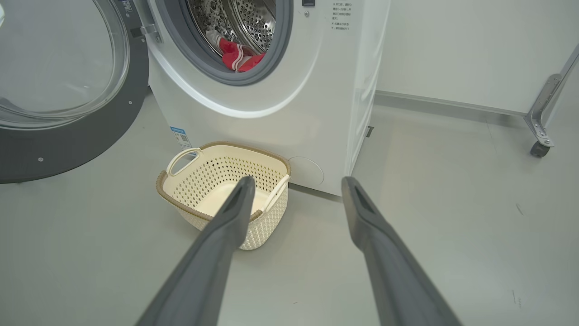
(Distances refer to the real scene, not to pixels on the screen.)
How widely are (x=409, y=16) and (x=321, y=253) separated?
2.826 ft

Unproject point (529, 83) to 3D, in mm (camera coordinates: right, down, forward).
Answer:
(846, -346, 759)

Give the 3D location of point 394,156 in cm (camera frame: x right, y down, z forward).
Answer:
(36.3, -8.4, 79.0)

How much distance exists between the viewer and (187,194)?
581mm

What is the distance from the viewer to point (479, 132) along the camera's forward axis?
2.894 feet

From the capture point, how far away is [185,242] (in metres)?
0.57

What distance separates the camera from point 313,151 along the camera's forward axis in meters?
0.56

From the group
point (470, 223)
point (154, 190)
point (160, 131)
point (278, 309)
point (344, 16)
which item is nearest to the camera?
point (344, 16)

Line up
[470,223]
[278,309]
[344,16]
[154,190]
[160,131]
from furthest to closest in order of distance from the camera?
1. [160,131]
2. [154,190]
3. [470,223]
4. [278,309]
5. [344,16]

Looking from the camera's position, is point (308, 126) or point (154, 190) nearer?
point (308, 126)

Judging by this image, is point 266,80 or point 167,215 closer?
point 266,80

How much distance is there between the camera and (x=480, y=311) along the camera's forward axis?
1.410 feet

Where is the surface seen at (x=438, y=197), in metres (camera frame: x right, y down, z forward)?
(0.429, 0.048, 0.650)

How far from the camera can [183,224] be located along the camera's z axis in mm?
616

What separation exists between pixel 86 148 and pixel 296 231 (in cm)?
50.1

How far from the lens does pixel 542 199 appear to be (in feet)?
2.04

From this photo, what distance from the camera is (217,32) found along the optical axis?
0.58 metres

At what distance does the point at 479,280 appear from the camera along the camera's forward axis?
0.47 metres

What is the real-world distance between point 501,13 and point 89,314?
1378mm

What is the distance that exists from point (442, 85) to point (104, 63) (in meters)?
1.08

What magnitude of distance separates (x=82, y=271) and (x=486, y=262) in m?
0.95

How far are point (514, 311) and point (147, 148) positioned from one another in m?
1.19
